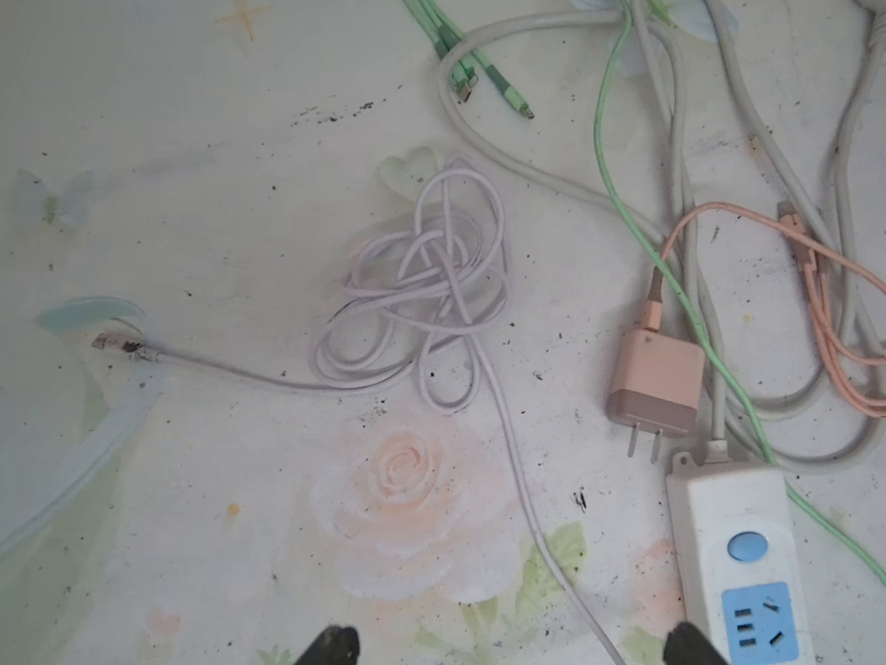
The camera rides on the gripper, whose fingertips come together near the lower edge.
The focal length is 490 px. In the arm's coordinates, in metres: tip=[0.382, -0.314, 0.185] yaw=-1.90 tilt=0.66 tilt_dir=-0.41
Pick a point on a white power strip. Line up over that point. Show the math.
White power strip: pixel (734, 519)
Where the gripper would land: (489, 544)
Offset right in the image ≈ 0.119 m
Offset up in the image ≈ 0.013 m
Image right, in the arm's axes = (cos(yaw), sin(yaw)) = (cos(-1.90), sin(-1.90)) = (-0.323, -0.946)
Image up, in the arm's axes = (-sin(yaw), cos(yaw)) = (0.946, -0.323)
Move = offset right * image right + offset up * image up = 0.119 * (-0.323, -0.946) + 0.013 * (0.946, -0.323) = (-0.026, -0.117) m
New position = tip + move = (0.382, -0.314) + (-0.026, -0.117) = (0.356, -0.431) m
Distance to move = sqrt((-0.026)^2 + (-0.117)^2) = 0.120 m
Lined up to begin with (within 0.02 m)? 0.120 >= 0.02, so no
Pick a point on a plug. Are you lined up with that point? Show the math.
Plug: pixel (657, 379)
Where the gripper would land: (489, 544)
Offset right in the image ≈ 0.085 m
Offset up in the image ≈ 0.079 m
Image right, in the arm's axes = (cos(yaw), sin(yaw)) = (cos(-1.90), sin(-1.90)) = (-0.323, -0.946)
Image up, in the arm's axes = (-sin(yaw), cos(yaw)) = (0.946, -0.323)
Move = offset right * image right + offset up * image up = 0.085 * (-0.323, -0.946) + 0.079 * (0.946, -0.323) = (0.047, -0.106) m
New position = tip + move = (0.382, -0.314) + (0.047, -0.106) = (0.429, -0.420) m
Distance to move = sqrt(0.047^2 + (-0.106)^2) = 0.116 m
Lined up (within 0.02 m)? 0.116 >= 0.02, so no
